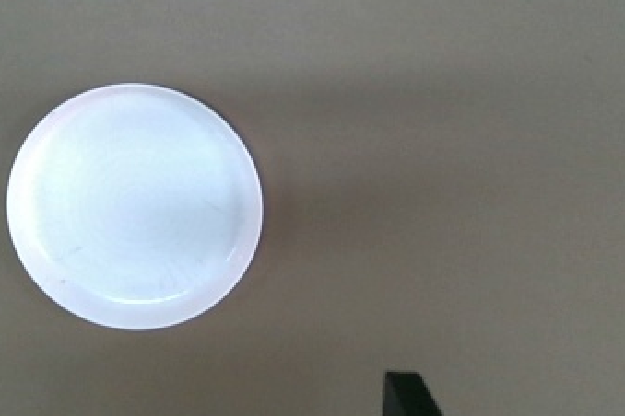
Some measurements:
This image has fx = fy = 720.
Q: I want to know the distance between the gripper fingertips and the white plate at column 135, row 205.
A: 372 millimetres
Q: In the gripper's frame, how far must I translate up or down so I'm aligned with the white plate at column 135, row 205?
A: down 39 millimetres
